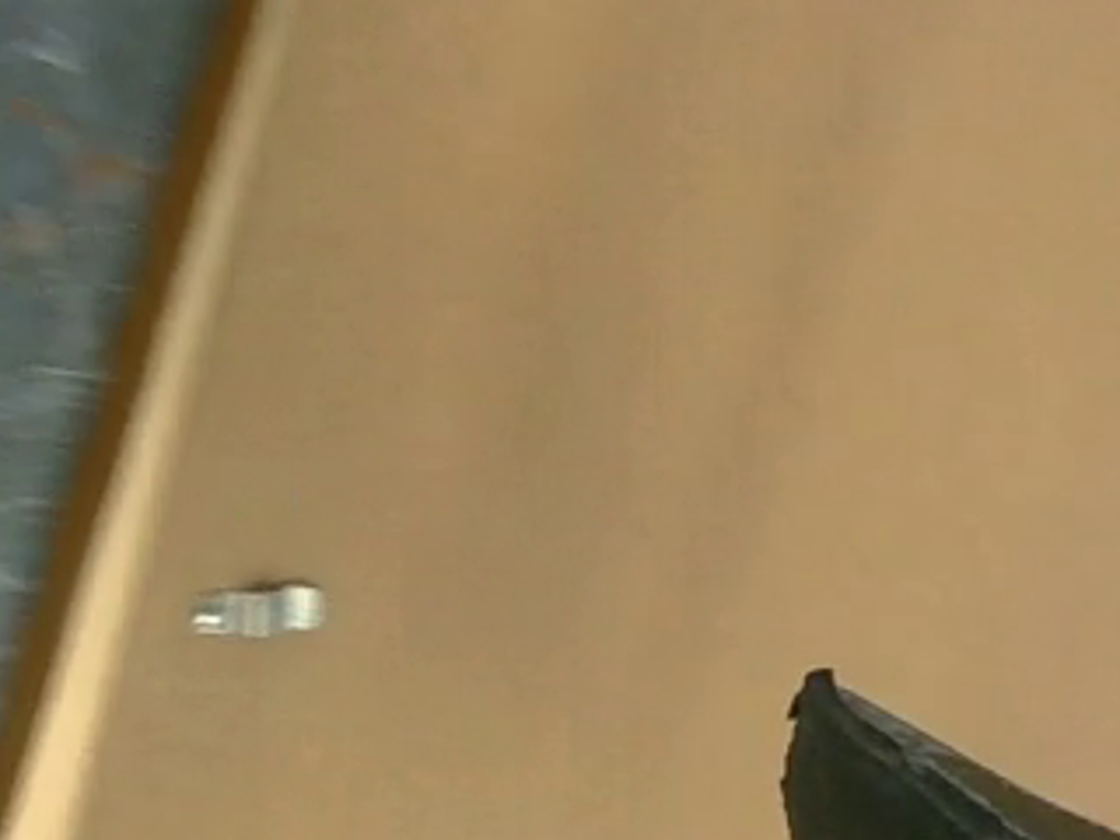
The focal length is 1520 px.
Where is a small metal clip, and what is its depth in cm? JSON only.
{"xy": [246, 614], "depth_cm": 25.4}
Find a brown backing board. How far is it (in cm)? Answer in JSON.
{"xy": [687, 180], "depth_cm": 27.4}
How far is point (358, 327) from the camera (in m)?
0.250
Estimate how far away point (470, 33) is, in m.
0.246
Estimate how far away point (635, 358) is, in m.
0.280
